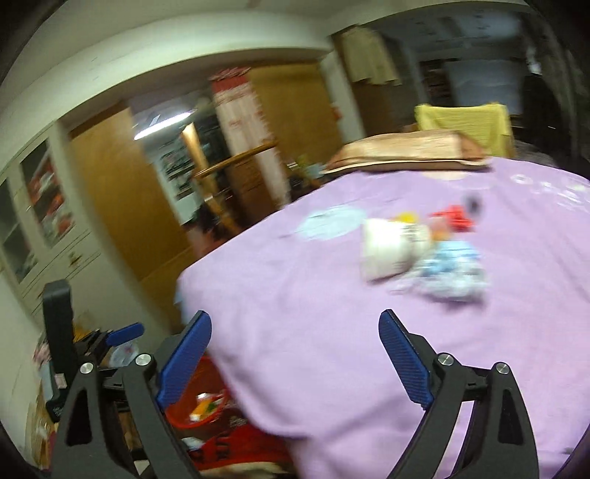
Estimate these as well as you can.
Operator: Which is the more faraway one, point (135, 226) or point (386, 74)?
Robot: point (386, 74)
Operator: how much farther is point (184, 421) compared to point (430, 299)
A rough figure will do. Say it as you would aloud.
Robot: seventeen centimetres
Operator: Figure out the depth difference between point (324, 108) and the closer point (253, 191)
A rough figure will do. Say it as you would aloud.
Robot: one hundred nine centimetres
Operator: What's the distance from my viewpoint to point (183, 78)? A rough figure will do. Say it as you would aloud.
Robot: one hundred thirty-two centimetres
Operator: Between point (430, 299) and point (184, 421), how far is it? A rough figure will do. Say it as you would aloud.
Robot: sixty centimetres
